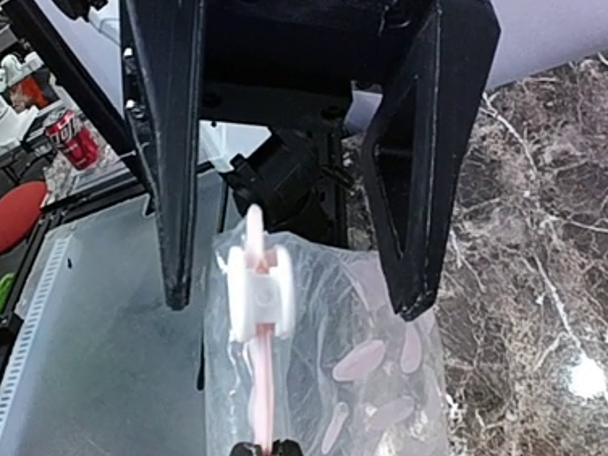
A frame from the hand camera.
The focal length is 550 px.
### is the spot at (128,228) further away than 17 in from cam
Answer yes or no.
Yes

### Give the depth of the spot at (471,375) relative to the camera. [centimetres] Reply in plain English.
Looking through the camera, the spot at (471,375) is about 43.0 cm away.

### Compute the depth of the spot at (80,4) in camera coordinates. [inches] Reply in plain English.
The camera is separated from the spot at (80,4) by 16.6 in.

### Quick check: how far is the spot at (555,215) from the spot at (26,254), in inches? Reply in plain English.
The actual distance between the spot at (555,215) and the spot at (26,254) is close to 32.0 in.

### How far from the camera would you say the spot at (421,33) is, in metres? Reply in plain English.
The camera sees the spot at (421,33) at a depth of 0.142 m.

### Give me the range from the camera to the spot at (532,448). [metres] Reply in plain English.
The depth of the spot at (532,448) is 0.367 m.

